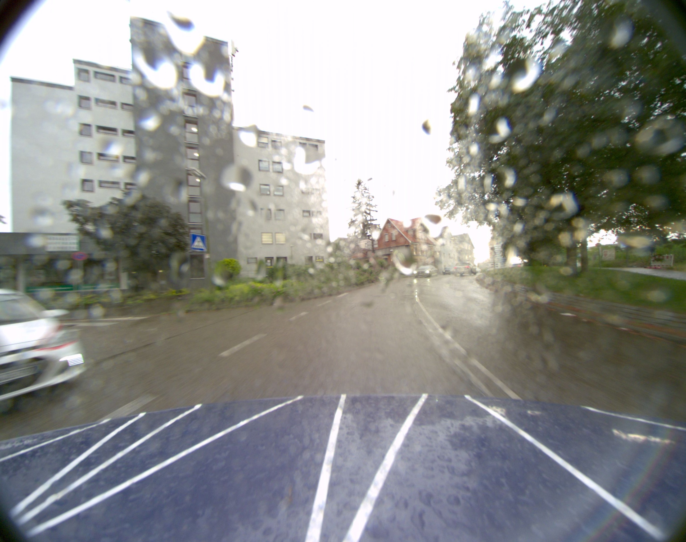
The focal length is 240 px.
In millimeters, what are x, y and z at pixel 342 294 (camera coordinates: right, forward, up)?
(-87, 14641, -1274)

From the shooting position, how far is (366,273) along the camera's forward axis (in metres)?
21.8

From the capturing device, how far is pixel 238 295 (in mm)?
10937

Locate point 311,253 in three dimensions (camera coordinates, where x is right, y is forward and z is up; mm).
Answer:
(-3926, 28662, 2419)

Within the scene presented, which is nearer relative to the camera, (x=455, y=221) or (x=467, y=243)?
(x=455, y=221)

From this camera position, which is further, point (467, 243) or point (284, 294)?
point (467, 243)

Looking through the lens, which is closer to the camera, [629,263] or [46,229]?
[46,229]

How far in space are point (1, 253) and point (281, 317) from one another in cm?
2088

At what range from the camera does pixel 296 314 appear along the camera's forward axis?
30.2 ft

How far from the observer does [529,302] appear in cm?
920

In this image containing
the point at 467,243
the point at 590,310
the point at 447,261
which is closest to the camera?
the point at 590,310

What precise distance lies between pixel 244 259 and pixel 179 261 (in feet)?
34.6

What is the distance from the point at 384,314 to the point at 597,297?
21.0 ft

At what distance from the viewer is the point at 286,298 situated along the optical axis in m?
11.9

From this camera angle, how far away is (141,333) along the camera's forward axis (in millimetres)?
7294

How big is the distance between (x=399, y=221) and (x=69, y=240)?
41885 mm

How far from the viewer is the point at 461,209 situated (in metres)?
17.3

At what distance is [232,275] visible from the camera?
22609mm

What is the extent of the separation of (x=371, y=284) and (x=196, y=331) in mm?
13998

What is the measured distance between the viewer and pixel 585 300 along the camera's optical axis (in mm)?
7280

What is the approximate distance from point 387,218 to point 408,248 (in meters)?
7.00

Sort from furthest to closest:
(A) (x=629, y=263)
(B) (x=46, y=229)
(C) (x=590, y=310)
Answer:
(A) (x=629, y=263)
(B) (x=46, y=229)
(C) (x=590, y=310)

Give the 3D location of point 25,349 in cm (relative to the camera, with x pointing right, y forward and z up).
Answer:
(-409, 309, -97)
